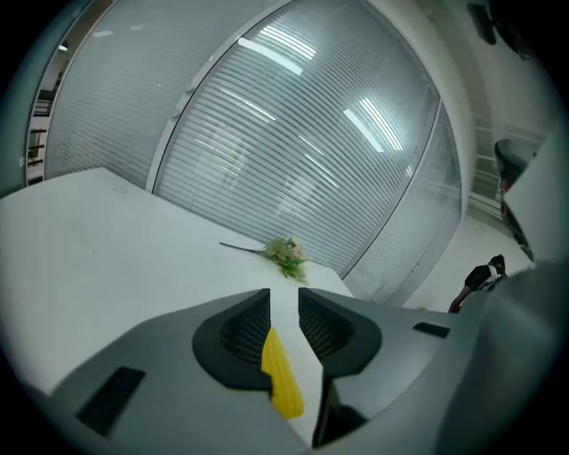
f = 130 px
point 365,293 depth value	101.4 cm
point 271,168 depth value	46.0 cm
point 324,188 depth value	54.1 cm
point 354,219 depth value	64.7 cm
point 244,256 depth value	40.2 cm
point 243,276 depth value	32.5 cm
